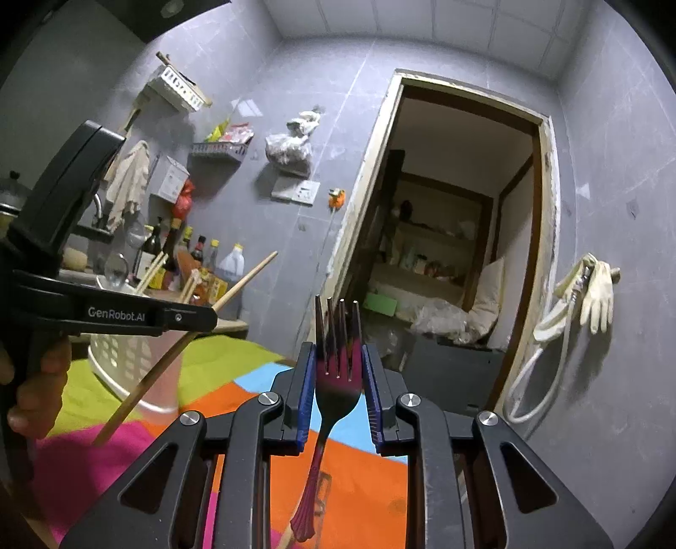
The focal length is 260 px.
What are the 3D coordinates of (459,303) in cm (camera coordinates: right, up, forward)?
(100.1, -17.0, 193.1)

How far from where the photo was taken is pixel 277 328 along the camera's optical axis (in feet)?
2.80

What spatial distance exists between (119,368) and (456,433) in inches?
13.14

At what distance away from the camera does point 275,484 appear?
203 mm

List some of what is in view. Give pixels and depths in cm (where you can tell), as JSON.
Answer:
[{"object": "metal fork", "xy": [338, 338], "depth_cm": 11.9}, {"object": "chopstick", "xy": [245, 278]}]

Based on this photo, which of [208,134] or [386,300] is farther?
[386,300]

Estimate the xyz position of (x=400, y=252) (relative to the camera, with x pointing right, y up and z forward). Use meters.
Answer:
(0.530, 0.242, 2.078)

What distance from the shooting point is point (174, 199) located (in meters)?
0.87

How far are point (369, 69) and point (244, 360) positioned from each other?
1.27 m

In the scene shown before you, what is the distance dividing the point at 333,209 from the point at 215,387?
67.5cm

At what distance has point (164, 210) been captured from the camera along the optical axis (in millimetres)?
900

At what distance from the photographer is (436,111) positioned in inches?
55.80

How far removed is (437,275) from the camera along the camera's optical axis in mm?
1999

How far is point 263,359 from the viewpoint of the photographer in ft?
1.76

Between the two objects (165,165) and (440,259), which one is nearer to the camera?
(165,165)

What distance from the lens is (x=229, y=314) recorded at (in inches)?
32.00

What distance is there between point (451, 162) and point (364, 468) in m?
2.30

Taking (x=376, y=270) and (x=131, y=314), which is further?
(x=376, y=270)
